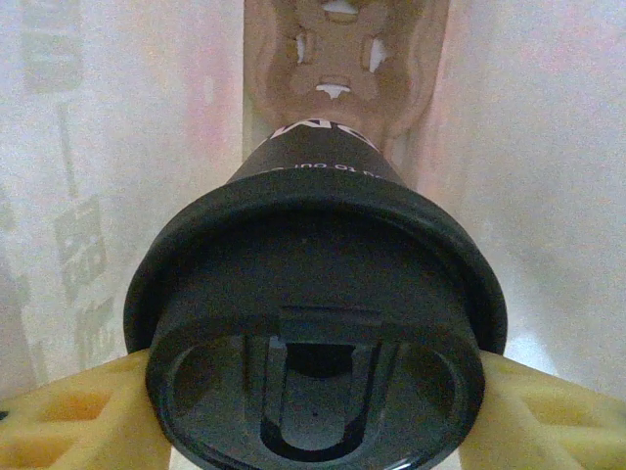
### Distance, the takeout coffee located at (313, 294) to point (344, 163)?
approximately 4.7 centimetres

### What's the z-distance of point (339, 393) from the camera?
approximately 7.7 centimetres

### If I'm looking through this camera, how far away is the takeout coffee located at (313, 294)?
approximately 6.2 centimetres

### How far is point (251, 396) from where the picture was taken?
approximately 7.6 centimetres

